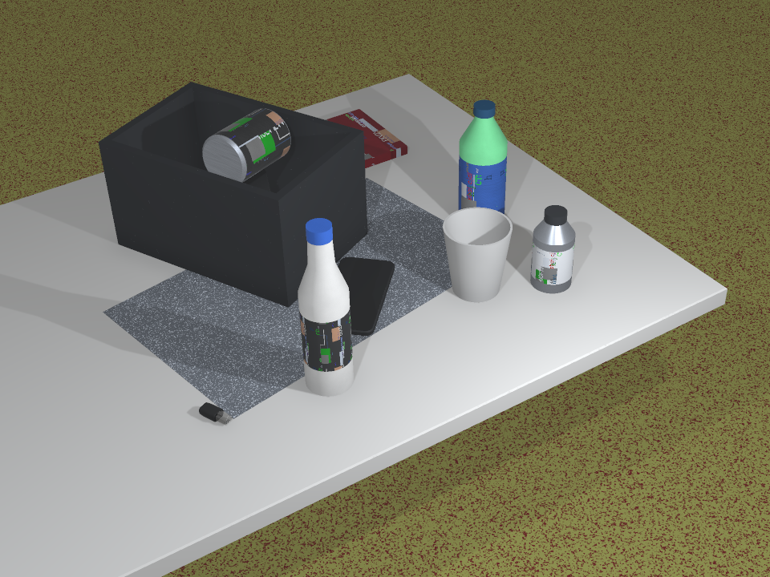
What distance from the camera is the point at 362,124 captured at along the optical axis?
1.946 metres

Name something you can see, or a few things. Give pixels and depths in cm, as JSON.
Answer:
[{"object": "cup", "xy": [476, 261], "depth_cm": 153.2}]

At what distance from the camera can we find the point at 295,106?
3.484 meters

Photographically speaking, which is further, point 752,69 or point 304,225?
point 752,69

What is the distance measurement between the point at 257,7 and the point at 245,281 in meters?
2.634

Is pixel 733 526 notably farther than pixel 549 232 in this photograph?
Yes

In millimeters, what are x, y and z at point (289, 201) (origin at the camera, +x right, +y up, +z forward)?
(-122, 110, 1506)

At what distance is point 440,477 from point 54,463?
105.3 cm

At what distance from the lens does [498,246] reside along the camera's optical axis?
152.3 cm

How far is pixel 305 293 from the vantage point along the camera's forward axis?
1364 mm

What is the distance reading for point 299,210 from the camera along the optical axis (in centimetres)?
153.5

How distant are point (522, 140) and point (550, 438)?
117.3 cm

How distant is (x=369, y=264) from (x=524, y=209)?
0.268 m

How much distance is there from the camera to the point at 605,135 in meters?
3.307

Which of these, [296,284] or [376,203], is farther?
[376,203]

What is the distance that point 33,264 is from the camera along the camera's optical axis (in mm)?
1679

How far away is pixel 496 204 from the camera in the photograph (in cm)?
169.2

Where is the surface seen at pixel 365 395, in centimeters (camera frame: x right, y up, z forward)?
(-2.4, -13.0, 144.4)
